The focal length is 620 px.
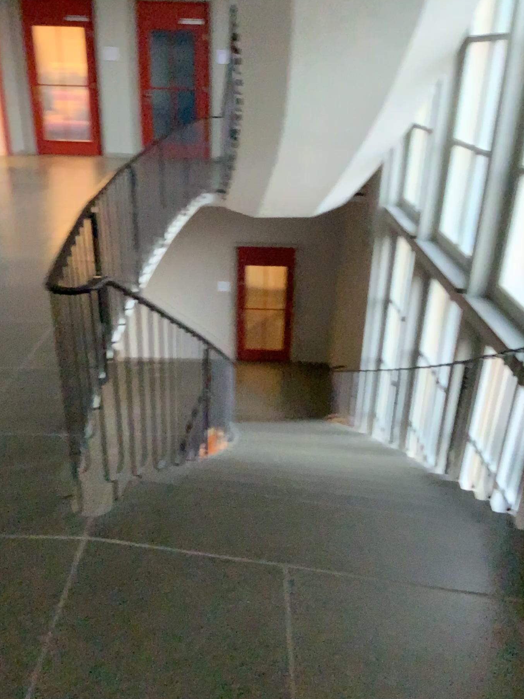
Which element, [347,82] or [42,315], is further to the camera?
[347,82]

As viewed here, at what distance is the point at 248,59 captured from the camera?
4602mm

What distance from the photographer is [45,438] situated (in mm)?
2850

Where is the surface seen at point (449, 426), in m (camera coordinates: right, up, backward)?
(1.39, -0.57, -4.60)

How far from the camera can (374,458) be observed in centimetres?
432

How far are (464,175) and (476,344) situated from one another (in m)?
1.31

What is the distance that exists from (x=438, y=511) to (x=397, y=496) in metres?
0.32

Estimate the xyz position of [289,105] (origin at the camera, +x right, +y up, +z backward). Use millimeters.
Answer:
(219, 1920, -4910)

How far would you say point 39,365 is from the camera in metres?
3.54

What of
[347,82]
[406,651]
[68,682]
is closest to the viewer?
[68,682]

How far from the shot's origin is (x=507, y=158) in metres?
4.30

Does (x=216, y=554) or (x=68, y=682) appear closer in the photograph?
(x=68, y=682)

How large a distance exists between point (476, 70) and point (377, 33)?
0.95 meters

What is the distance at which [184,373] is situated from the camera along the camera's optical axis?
3.28m

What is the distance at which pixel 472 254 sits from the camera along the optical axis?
15.2ft

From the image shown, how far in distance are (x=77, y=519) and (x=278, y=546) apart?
76cm

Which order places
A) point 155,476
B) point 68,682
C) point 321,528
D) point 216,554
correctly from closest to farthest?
point 68,682 → point 216,554 → point 321,528 → point 155,476

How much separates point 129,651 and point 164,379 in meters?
1.41

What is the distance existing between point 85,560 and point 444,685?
3.96ft

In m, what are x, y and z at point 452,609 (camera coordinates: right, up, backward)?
(0.61, -0.84, -2.00)

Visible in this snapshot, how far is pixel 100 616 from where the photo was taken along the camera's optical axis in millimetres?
1939

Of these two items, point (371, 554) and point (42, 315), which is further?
point (42, 315)

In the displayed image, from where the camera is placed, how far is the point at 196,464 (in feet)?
10.3
